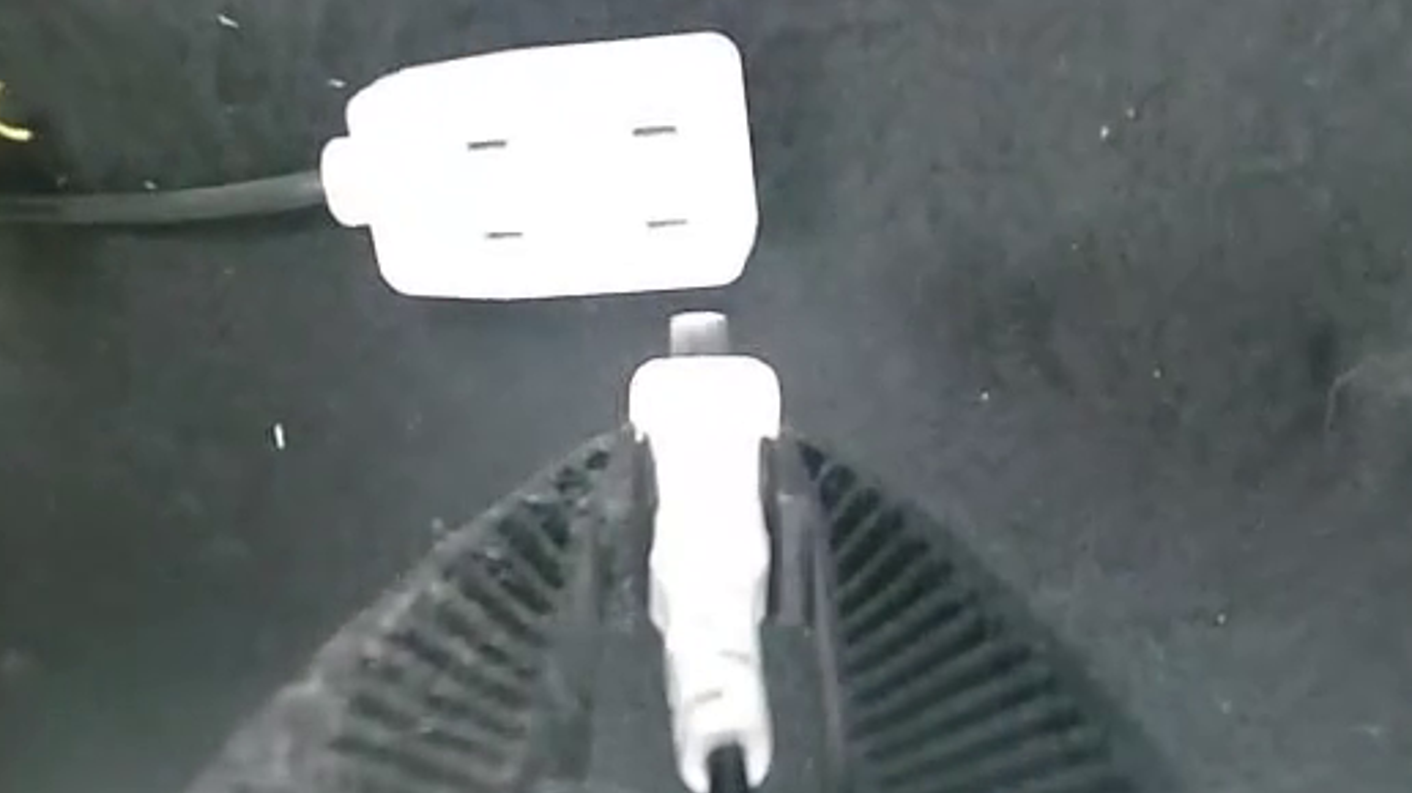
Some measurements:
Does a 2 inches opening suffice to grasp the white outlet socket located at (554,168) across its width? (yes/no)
yes
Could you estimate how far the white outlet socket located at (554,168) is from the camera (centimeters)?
15.7 centimeters
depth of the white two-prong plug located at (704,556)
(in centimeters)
12.2 centimeters
